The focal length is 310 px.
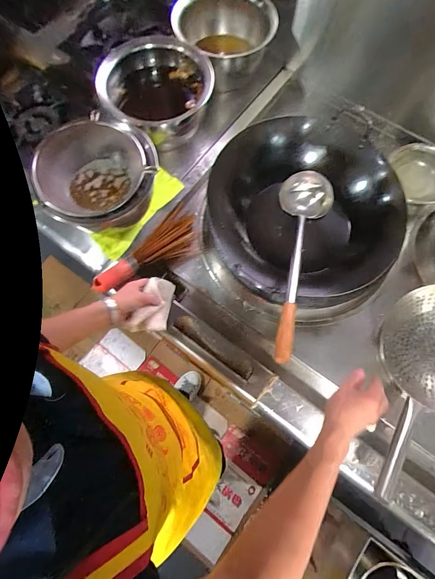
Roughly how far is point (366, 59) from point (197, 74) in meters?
0.524

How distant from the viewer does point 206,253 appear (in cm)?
86.2

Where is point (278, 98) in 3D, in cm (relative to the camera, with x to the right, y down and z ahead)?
(20.2, -62.9, 103.4)

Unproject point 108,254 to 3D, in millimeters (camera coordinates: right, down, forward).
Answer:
(-285, -93, 819)

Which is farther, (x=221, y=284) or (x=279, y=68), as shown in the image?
(x=279, y=68)

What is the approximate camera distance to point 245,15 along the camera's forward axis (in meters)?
0.917

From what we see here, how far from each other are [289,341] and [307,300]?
177 millimetres

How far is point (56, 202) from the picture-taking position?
28.58 inches

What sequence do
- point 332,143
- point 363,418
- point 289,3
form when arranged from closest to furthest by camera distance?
point 363,418
point 332,143
point 289,3

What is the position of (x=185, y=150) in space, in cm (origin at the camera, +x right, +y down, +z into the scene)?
(-9.2, -40.1, 90.4)

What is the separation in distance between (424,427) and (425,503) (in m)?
0.158

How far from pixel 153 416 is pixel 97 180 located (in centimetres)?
56.4

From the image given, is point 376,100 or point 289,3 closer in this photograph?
point 289,3

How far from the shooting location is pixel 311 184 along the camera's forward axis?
2.613 ft

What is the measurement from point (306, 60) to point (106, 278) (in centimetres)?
96.2

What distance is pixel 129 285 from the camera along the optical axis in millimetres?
700

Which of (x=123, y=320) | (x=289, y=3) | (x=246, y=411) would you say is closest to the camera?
(x=123, y=320)

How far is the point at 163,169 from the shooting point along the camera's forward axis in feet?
2.884

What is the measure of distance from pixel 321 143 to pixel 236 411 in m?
1.114

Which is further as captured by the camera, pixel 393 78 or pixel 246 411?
pixel 246 411

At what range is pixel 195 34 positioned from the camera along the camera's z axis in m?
0.921

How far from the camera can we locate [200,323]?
30.47 inches

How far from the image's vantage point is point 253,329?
2.683ft
